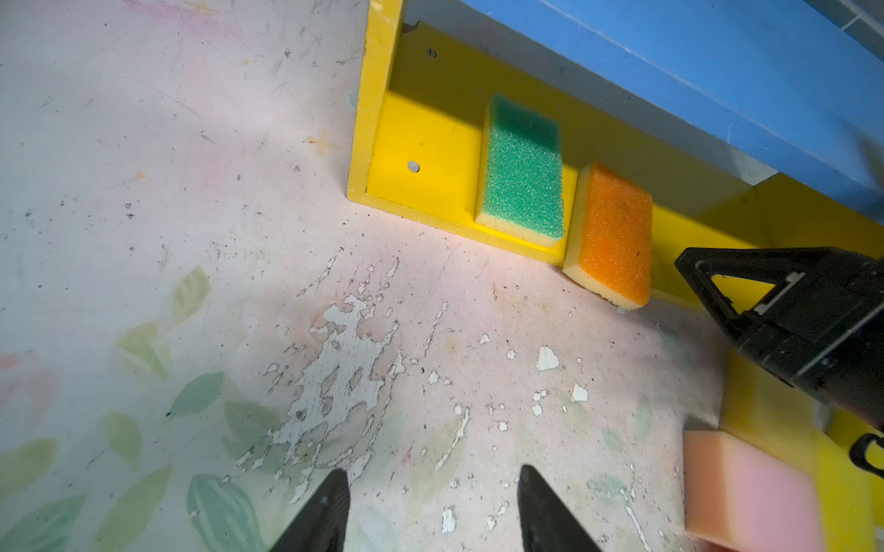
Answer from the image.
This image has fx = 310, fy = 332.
Q: Someone facing the camera is told to glance toward the pink sponge at (750, 499). With 12 o'clock straight ahead, should they glance nearer 9 o'clock or 3 o'clock?
A: 9 o'clock
Q: Suppose the pink sponge at (750, 499) and the green sponge at (520, 205) trade spots. Would the pink sponge at (750, 499) then be the one farther left in the image?
A: yes
